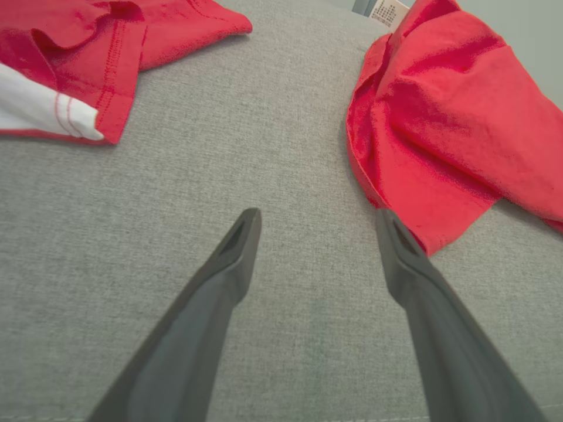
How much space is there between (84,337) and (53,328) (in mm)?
13

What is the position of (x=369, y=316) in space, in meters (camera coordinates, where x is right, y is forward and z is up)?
(0.047, 0.153, -0.057)

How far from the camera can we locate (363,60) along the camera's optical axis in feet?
0.907

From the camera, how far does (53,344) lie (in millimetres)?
124

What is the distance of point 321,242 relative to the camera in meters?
0.164

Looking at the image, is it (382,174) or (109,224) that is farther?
(382,174)

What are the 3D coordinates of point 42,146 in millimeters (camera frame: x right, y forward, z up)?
(-124, 156, 33)

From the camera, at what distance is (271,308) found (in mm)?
145

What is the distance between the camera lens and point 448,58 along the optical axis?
0.201 meters

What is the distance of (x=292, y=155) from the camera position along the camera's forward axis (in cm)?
18.7

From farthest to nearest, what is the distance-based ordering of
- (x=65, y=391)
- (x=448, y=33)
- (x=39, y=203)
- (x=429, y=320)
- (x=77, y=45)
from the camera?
(x=448, y=33), (x=77, y=45), (x=39, y=203), (x=65, y=391), (x=429, y=320)

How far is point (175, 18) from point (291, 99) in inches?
4.34

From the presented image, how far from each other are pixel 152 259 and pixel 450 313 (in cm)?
12.8

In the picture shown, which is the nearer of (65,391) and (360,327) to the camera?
(65,391)

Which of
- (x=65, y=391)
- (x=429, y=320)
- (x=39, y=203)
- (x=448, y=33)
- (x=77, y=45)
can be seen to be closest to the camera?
(x=429, y=320)

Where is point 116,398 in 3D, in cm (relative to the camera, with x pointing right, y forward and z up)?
(-3.0, 5.4, -3.4)

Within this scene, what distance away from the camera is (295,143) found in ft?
0.634

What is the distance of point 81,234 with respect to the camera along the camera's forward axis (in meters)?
0.142

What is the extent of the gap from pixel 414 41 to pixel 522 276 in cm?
18.4

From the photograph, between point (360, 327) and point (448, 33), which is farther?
point (448, 33)

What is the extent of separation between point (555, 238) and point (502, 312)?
9.3 cm

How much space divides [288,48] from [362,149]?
132mm

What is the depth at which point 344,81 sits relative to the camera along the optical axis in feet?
0.801
